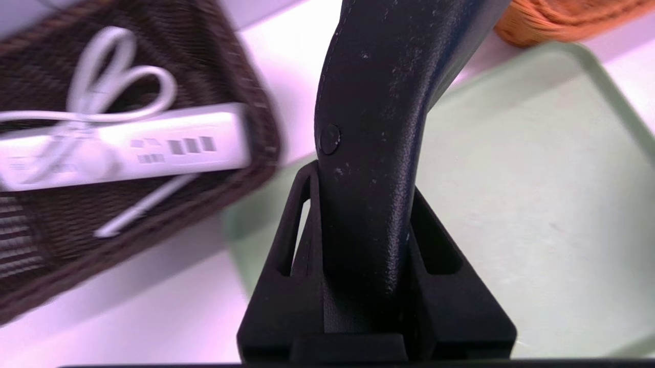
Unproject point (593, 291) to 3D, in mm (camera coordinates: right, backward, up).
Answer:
(225, -276, -89)

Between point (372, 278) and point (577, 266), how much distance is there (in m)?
0.282

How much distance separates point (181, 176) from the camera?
0.311 metres

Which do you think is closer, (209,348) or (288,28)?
(209,348)

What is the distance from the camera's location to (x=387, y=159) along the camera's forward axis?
8.3 centimetres

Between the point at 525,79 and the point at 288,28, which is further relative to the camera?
the point at 288,28

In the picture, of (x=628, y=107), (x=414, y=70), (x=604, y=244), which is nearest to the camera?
(x=414, y=70)

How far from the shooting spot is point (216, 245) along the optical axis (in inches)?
12.62

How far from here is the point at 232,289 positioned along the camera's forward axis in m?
0.311

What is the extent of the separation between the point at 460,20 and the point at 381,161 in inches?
1.42

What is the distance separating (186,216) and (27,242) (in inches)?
8.00

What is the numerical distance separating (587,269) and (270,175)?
0.279 metres

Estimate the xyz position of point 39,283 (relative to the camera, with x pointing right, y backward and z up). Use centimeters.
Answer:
(-19.1, -21.6, -6.5)

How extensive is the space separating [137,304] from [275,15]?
0.332 meters

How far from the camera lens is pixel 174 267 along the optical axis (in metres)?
0.321

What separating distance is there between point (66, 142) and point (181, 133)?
9.6 cm

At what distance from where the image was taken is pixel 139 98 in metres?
0.329

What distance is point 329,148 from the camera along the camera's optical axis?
9.6cm

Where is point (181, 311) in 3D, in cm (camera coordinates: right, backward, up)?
(-13.9, -31.3, -11.9)

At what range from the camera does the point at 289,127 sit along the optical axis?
0.334 m

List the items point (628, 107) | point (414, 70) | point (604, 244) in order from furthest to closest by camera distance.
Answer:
1. point (628, 107)
2. point (604, 244)
3. point (414, 70)

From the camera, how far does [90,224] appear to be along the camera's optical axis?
316 millimetres

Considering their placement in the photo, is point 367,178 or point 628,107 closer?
point 367,178
